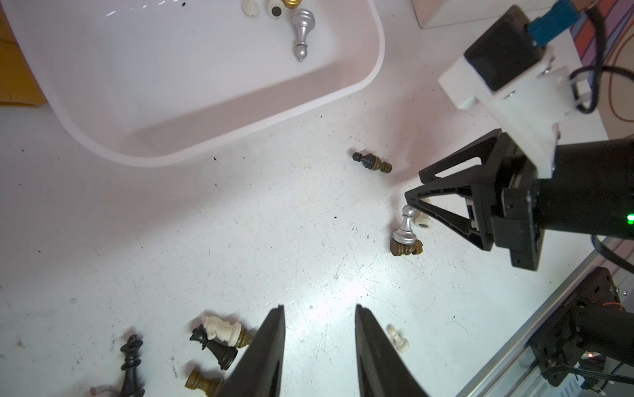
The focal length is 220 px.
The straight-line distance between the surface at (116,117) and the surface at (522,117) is 299 mm.
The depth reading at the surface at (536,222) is 153 mm.
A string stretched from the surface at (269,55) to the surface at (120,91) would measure 138 mm.
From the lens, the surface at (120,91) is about 192 mm away.
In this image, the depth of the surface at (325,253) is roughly 237 mm.
